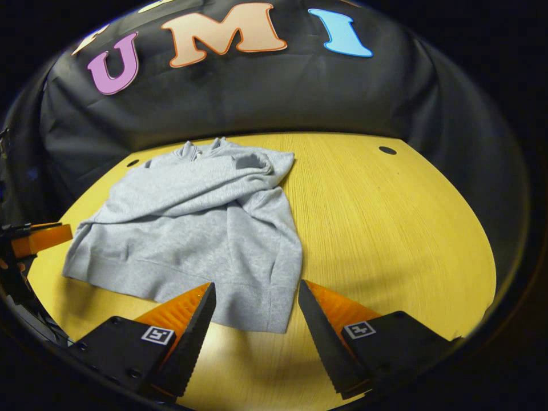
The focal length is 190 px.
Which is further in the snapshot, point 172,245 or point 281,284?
point 172,245

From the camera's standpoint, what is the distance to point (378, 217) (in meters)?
0.25

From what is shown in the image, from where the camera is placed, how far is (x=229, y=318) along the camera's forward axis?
14.5cm

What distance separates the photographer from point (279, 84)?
43.7cm

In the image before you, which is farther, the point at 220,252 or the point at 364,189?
the point at 364,189

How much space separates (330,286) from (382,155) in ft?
1.42

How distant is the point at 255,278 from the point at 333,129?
1.836ft

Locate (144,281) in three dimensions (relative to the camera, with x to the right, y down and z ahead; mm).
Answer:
(-157, 107, 165)

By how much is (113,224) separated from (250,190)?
11.11 inches

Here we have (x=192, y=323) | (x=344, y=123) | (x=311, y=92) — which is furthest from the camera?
(x=344, y=123)

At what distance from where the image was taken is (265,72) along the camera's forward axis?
40.9 centimetres

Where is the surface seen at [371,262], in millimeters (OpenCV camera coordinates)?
(122, 76, 192)

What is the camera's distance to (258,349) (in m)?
0.12

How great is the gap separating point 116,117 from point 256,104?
0.52 metres

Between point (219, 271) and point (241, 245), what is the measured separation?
4.4 cm

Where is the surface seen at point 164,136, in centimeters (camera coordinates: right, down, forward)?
(-38.4, -29.0, 53.1)

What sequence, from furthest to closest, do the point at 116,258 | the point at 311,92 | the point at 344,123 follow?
the point at 344,123, the point at 311,92, the point at 116,258

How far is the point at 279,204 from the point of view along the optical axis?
0.27m

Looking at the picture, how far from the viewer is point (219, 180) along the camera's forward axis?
0.27m

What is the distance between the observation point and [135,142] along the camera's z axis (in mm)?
517

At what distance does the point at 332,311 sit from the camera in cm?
9.4

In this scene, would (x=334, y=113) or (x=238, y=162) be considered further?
(x=334, y=113)

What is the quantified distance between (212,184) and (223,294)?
0.18m
